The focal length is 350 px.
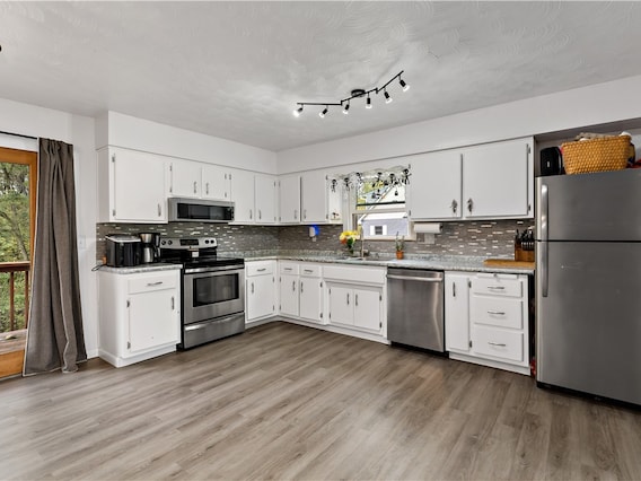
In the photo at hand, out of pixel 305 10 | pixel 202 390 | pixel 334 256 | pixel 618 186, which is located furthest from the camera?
pixel 334 256

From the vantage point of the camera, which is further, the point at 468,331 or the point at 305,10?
the point at 468,331

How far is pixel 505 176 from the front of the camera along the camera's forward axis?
3316 millimetres

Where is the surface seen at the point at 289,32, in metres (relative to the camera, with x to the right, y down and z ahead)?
(-0.18, -1.27, 2.12)

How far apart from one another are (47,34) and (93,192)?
1.86m

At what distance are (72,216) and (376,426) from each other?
340cm

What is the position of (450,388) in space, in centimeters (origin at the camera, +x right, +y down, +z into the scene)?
(106, 120, 276)

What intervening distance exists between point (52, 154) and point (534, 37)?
4.14 m

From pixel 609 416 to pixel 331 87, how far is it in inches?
125

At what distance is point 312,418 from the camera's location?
2.37 metres

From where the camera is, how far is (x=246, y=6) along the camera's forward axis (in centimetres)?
188

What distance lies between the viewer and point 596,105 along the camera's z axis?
9.25 ft

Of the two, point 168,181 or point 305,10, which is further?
point 168,181

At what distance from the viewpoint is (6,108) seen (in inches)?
127

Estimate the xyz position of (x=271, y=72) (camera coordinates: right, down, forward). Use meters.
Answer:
(-0.37, -1.28, 2.66)

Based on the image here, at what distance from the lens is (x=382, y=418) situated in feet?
7.70

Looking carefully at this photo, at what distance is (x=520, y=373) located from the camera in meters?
3.02

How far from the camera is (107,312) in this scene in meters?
3.55

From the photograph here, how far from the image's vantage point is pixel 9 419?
245 centimetres

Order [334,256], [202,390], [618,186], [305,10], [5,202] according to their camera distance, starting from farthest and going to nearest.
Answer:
[334,256], [5,202], [202,390], [618,186], [305,10]

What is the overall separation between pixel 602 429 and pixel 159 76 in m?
3.96

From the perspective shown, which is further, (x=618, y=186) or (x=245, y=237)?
(x=245, y=237)

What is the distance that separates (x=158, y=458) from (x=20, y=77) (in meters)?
2.97
